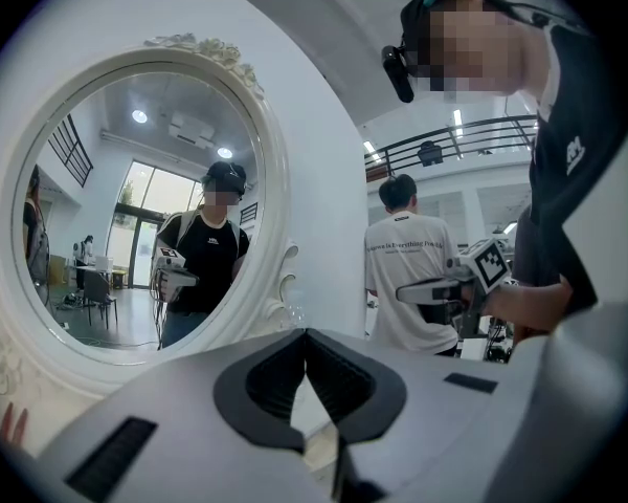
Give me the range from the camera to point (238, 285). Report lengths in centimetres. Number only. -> 26.2
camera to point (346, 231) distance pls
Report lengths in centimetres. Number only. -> 64.0
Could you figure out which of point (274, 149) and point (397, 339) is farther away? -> point (397, 339)
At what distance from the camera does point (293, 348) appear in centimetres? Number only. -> 8.9
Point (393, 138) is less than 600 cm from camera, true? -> yes
